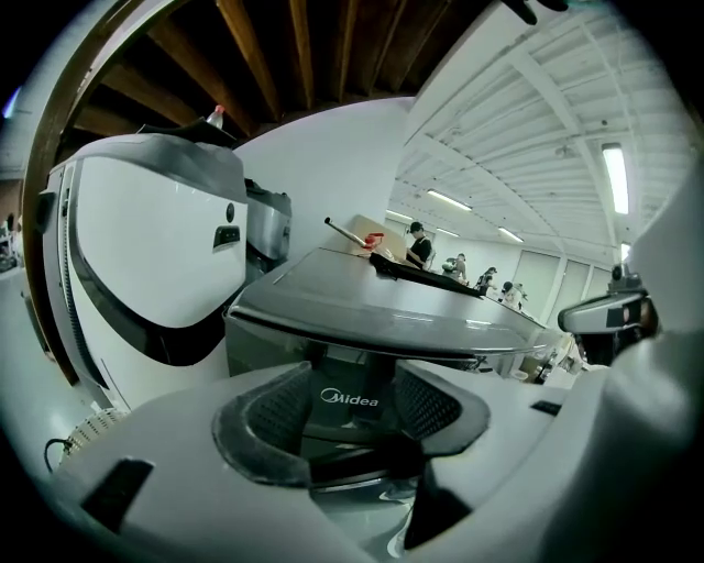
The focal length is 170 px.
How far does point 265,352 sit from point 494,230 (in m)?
5.494

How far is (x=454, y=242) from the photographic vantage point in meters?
4.660

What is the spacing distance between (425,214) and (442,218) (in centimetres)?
49.6

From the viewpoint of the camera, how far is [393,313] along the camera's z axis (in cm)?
16.0

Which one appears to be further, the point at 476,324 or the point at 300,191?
the point at 300,191

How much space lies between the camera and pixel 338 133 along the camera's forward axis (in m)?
1.139

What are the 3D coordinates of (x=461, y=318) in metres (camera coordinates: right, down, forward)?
(0.143, 0.050, 0.195)

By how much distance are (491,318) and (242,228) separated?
691 mm

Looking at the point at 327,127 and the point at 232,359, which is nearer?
the point at 232,359

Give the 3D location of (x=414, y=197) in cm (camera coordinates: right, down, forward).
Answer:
(146.7, -202.8, 363.9)

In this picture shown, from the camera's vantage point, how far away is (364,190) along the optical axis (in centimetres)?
136.6

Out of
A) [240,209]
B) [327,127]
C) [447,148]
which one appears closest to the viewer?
[240,209]

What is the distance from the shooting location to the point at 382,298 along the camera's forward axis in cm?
20.0

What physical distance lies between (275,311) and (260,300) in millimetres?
20

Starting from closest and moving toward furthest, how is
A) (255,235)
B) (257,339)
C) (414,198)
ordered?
1. (257,339)
2. (255,235)
3. (414,198)

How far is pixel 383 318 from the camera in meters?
0.146

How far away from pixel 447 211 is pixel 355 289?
4583mm

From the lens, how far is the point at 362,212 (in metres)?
1.430

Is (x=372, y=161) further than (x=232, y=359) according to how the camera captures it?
Yes

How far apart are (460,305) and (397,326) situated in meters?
0.199

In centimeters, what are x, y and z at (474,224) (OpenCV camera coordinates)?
(326.4, -151.7, 377.4)

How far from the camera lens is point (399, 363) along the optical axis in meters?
0.102

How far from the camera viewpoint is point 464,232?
4.123 meters
